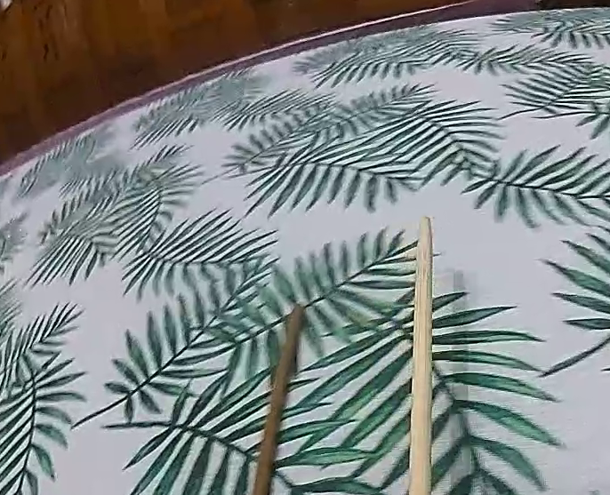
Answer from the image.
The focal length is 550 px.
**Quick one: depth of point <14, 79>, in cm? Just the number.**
150.3

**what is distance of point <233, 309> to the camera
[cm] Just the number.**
25.9

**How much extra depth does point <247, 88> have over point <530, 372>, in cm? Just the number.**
40.0

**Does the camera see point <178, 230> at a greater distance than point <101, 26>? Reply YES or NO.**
NO

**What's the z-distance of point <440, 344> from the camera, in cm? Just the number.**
19.5

